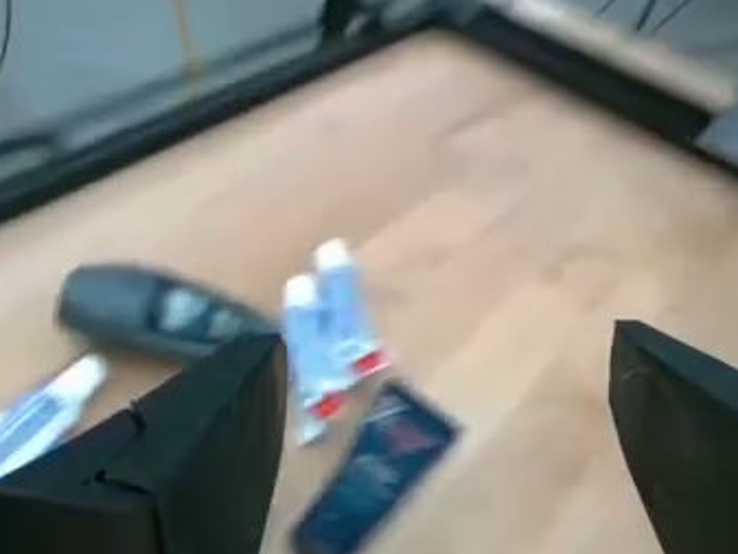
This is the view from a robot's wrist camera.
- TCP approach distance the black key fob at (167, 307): 0.221 meters.
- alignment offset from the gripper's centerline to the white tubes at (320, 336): 0.043 meters to the left and 0.130 meters down.
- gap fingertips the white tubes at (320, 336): 0.273 meters.
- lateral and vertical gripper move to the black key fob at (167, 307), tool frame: 0.118 meters to the left and 0.106 meters down.
